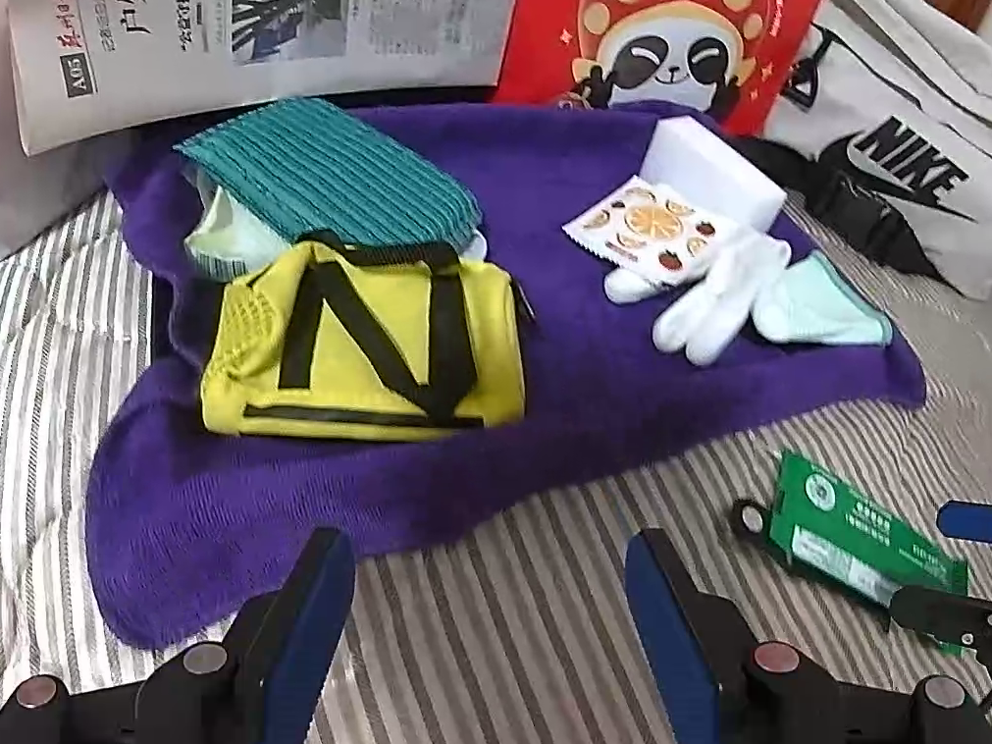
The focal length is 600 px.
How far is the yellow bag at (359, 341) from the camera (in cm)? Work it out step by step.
Actual size: about 10.1 cm
Edge pixels: (214, 335), (520, 349)
Size in pixels = sqrt((520 - 214)^2 + (349 - 335)^2) = 306 px
Distance = focal length * actual size / size in pixels = 600 * 10.1 / 306 = 19.8 cm
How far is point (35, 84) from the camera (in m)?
0.162
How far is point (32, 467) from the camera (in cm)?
17.9
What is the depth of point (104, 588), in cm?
14.8
